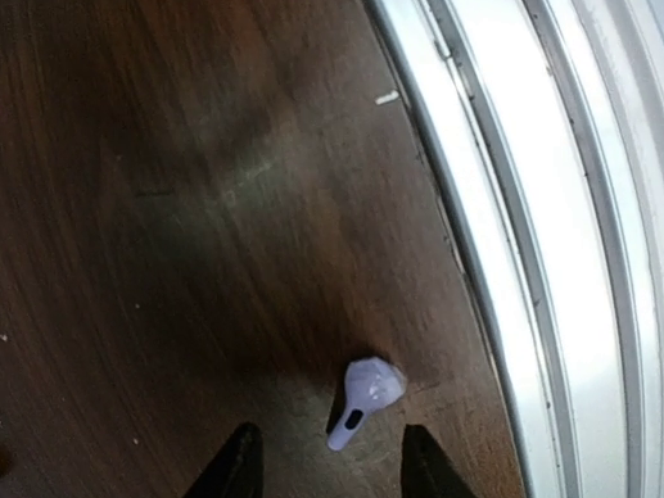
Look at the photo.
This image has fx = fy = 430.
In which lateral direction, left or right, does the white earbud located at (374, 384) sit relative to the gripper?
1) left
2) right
2
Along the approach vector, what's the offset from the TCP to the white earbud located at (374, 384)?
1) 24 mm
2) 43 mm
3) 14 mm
1
